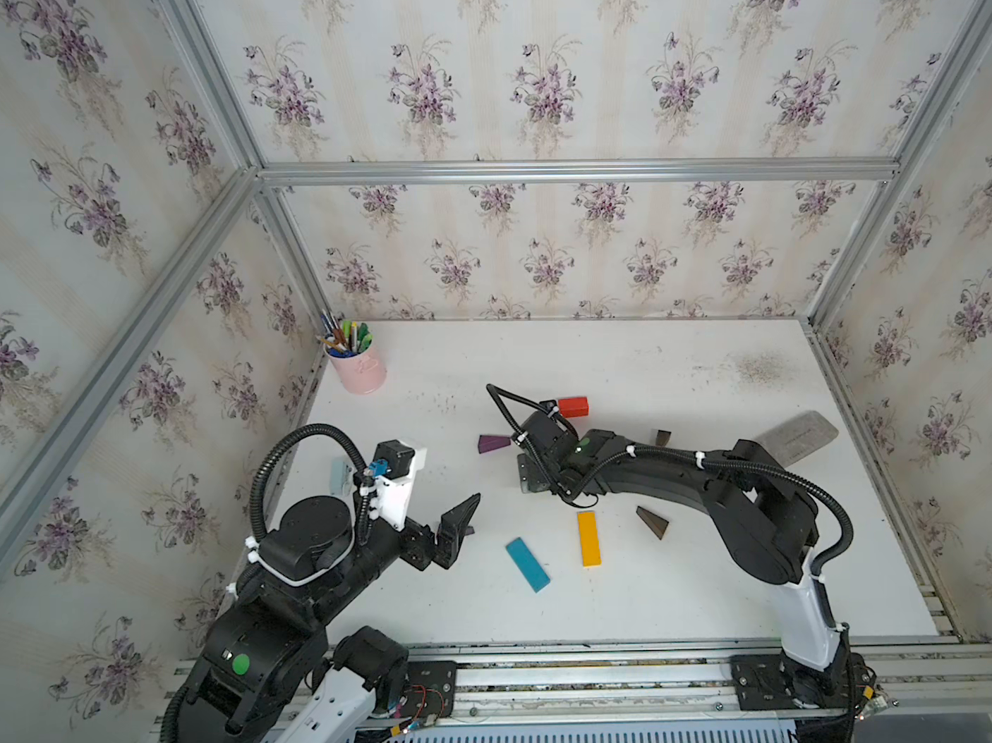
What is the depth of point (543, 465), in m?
0.723
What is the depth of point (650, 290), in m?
1.215
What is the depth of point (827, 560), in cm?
53.0
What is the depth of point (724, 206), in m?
1.062
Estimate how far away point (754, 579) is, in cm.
55.2
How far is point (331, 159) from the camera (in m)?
0.961
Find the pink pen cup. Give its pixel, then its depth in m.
(365, 373), 1.028 m
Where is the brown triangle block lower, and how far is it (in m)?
(658, 525), 0.882 m
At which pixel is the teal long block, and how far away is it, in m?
(517, 548), 0.871 m
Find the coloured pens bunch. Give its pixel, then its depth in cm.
(341, 338), 104.1 cm
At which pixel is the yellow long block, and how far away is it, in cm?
(589, 541), 88.8 cm
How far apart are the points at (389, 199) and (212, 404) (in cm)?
49.5
